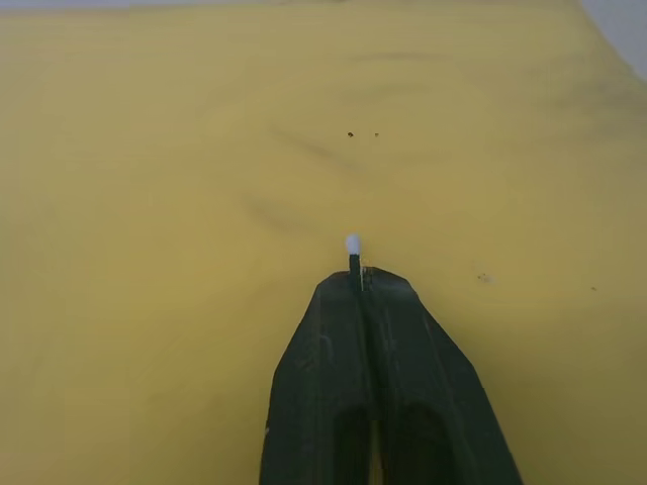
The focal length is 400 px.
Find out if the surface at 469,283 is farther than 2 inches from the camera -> Yes
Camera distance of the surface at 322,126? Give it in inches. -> 6.5 inches
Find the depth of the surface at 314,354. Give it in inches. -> 2.6 inches
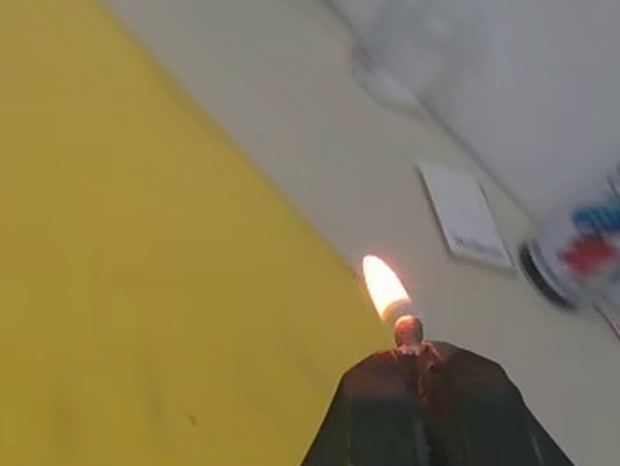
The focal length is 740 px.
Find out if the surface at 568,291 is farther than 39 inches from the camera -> No
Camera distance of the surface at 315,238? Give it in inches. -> 15.9 inches
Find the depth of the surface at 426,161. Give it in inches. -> 22.2 inches
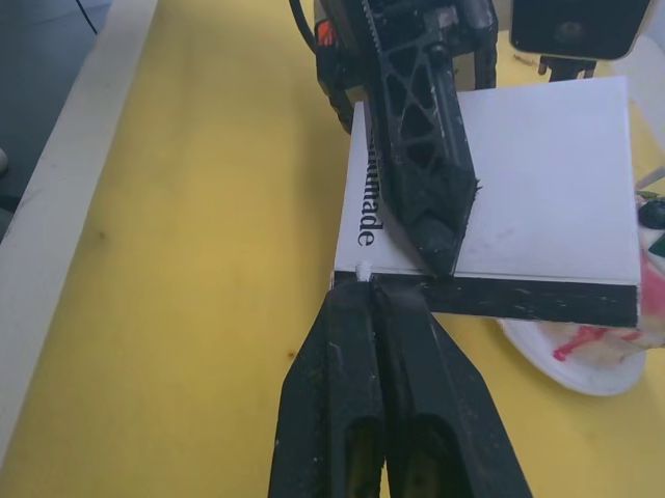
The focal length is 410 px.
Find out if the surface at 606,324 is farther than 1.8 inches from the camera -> Yes
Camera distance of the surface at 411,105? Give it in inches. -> 4.9 inches
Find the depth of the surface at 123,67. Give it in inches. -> 9.1 inches
